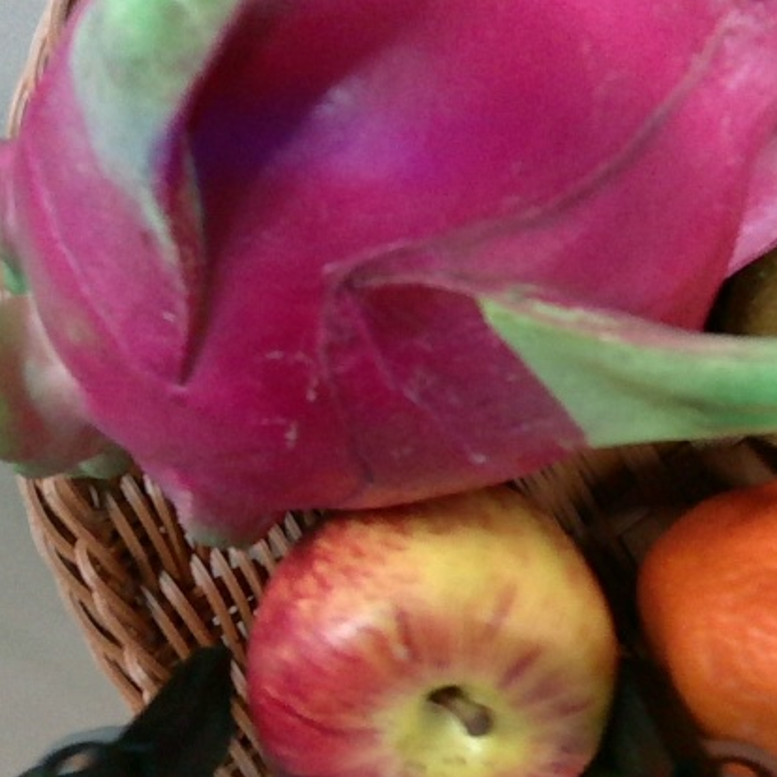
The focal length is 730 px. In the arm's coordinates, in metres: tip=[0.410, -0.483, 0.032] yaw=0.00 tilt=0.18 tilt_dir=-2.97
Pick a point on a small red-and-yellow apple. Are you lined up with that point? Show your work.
Small red-and-yellow apple: pixel (428, 672)
Going straight down, the gripper lands at: (423, 701)
Offset right in the image: about 0.012 m
Offset up in the image: about 0.028 m
Image right, in the arm's axes = (cos(yaw), sin(yaw)) = (cos(0.00), sin(0.00)) = (1.000, 0.000)
Image up, in the arm's axes = (-sin(yaw), cos(yaw)) = (0.000, 1.000)
Move = offset right * image right + offset up * image up = 0.012 * (1.000, 0.000) + 0.028 * (0.000, 1.000) = (0.012, 0.028) m
New position = tip + move = (0.410, -0.483) + (0.012, 0.028) = (0.422, -0.455) m
Distance to move = sqrt(0.012^2 + 0.028^2) = 0.030 m
Lined up (within 0.02 m)? 0.030 >= 0.02, so no
